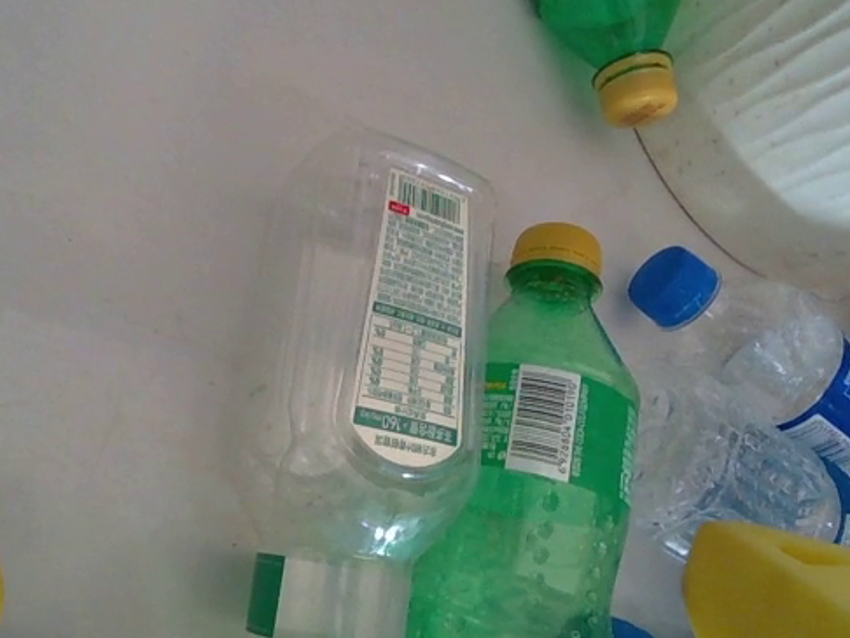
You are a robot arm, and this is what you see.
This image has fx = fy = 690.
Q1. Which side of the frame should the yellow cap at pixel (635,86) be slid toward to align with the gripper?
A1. left

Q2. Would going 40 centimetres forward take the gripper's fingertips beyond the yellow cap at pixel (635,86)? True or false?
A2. true

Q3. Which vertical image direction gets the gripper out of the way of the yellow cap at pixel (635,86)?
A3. down

